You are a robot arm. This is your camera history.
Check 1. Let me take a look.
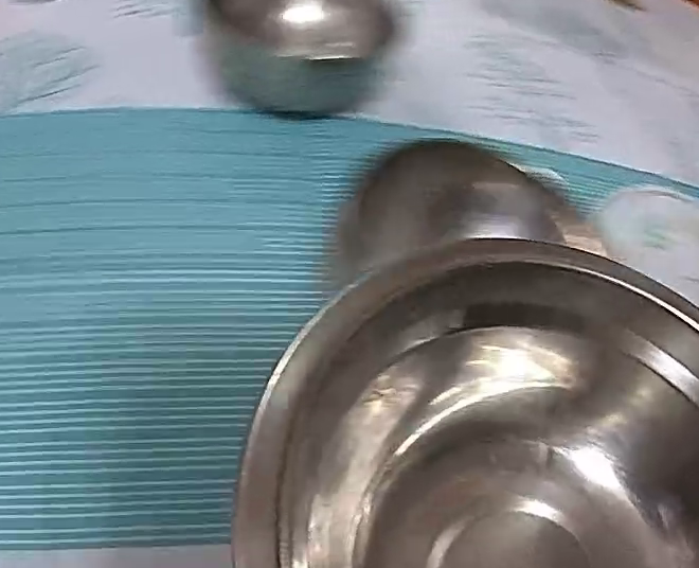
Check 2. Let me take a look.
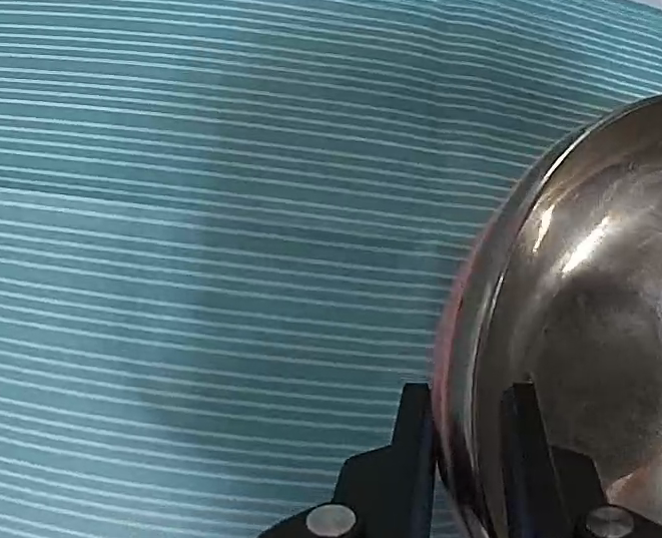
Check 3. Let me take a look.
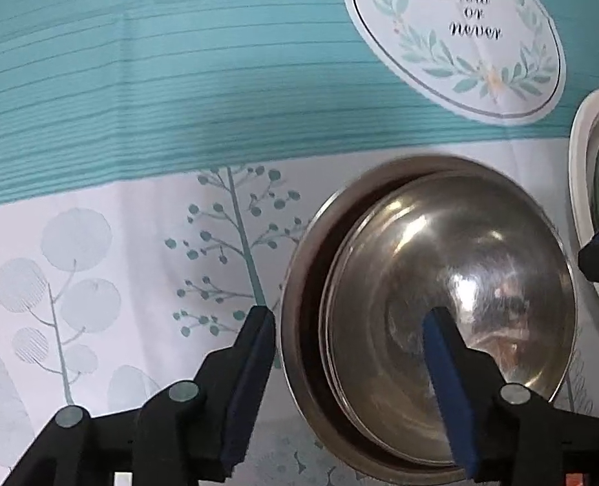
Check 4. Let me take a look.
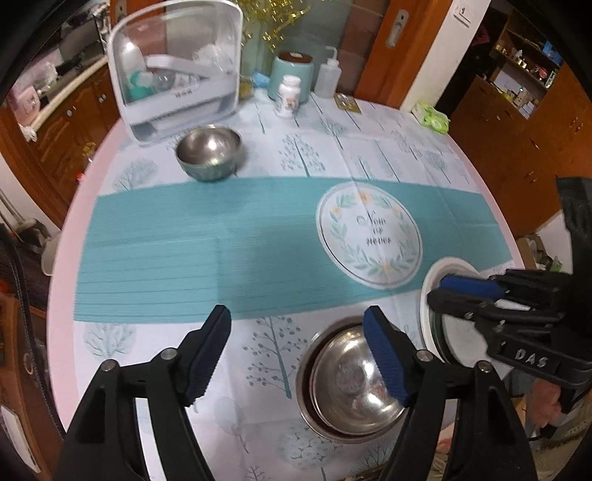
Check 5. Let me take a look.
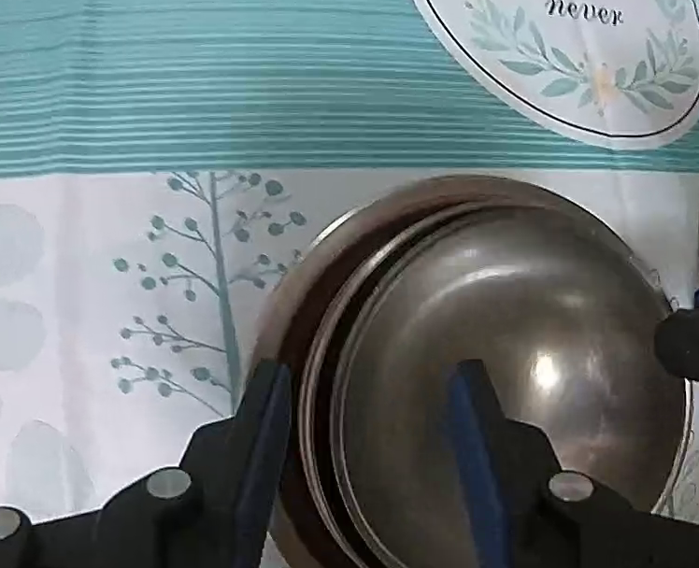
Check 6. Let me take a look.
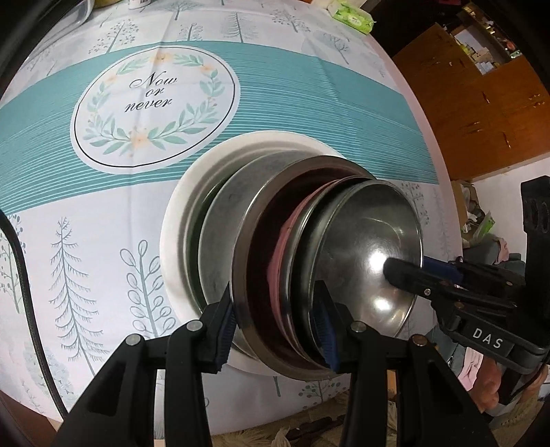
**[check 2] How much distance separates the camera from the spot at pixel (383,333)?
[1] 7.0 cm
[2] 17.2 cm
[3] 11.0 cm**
[2] 17.2 cm

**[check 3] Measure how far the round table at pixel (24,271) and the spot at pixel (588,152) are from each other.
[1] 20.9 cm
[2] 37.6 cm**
[2] 37.6 cm

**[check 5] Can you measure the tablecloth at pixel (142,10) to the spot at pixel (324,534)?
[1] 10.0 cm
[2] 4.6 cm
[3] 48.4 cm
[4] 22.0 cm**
[4] 22.0 cm

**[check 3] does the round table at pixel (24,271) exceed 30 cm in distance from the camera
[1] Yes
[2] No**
[2] No

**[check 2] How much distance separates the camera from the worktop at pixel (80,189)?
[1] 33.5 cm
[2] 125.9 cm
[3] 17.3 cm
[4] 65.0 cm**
[3] 17.3 cm

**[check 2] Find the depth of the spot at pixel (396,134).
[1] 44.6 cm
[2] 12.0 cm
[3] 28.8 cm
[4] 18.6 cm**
[4] 18.6 cm

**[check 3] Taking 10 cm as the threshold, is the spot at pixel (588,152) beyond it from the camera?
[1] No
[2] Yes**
[2] Yes

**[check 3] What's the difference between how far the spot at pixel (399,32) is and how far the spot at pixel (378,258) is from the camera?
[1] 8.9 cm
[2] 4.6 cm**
[1] 8.9 cm

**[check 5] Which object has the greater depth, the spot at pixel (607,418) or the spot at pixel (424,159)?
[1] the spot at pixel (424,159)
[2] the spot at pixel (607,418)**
[1] the spot at pixel (424,159)

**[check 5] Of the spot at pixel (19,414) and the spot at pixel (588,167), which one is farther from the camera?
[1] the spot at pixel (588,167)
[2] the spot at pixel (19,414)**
[1] the spot at pixel (588,167)

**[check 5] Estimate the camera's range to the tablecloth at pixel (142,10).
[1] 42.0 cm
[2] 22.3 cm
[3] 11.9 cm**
[2] 22.3 cm

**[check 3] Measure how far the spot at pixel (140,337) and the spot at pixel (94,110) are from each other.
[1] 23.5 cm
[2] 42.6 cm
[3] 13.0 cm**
[3] 13.0 cm

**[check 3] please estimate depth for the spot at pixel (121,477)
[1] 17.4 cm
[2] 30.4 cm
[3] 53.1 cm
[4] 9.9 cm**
[1] 17.4 cm

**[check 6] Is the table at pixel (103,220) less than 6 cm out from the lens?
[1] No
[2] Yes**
[1] No

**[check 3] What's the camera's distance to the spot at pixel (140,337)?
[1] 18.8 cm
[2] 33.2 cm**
[1] 18.8 cm

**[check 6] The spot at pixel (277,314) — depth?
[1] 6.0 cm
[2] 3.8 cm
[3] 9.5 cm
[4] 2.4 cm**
[3] 9.5 cm

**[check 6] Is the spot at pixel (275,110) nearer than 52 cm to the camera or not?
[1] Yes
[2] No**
[1] Yes

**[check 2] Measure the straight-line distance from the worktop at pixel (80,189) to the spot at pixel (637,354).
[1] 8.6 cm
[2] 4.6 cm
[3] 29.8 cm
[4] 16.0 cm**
[4] 16.0 cm

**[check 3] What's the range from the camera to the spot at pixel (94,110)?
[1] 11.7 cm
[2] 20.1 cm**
[2] 20.1 cm

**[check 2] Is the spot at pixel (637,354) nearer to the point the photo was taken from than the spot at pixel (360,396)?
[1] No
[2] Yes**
[2] Yes

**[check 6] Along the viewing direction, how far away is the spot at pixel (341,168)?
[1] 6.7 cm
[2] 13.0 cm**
[2] 13.0 cm

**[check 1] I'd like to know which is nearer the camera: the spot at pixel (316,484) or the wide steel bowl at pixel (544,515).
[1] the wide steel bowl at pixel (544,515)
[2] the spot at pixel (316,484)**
[2] the spot at pixel (316,484)

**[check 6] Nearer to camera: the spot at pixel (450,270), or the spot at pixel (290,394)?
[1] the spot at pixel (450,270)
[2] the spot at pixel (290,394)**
[1] the spot at pixel (450,270)

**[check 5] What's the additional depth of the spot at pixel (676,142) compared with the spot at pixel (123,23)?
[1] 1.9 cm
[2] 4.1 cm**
[2] 4.1 cm

